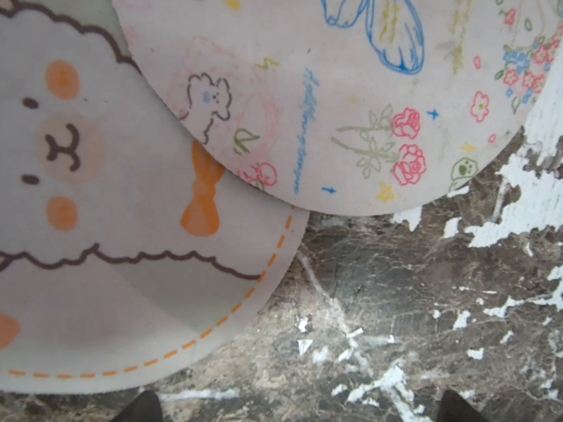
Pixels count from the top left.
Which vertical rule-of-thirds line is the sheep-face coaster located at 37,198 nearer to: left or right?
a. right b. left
b.
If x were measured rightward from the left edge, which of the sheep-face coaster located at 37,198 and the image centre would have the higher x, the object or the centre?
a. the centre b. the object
a.
